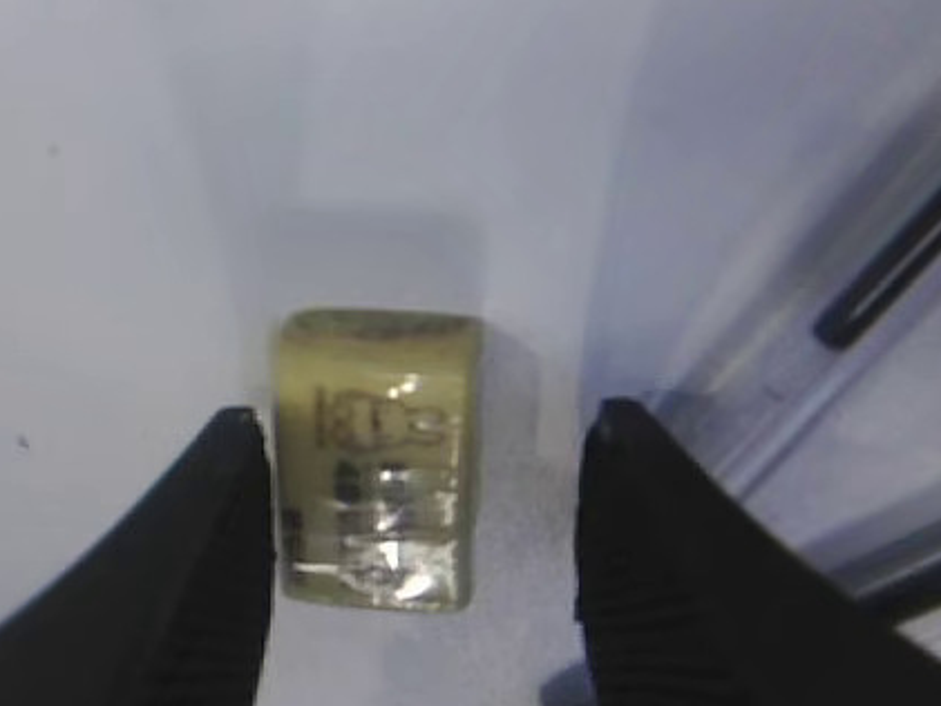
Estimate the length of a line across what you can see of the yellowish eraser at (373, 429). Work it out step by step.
True size ≈ 3.3 cm
Opposite edges: (367, 607), (378, 310)
Size in pixels = √((378 - 367)² + (607 - 310)²) = 297 px
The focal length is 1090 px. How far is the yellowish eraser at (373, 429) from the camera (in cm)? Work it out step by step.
Distance = focal length × true size / size in pixels = 1090 × 3.3 / 297 = 12.1 cm
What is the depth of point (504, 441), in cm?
13.0
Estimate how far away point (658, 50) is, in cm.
11.0
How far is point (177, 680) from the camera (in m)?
0.078
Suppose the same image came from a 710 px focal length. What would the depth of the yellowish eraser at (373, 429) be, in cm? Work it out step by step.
Distance = focal length × true size / size in pixels = 710 × 3.3 / 297 = 7.9 cm
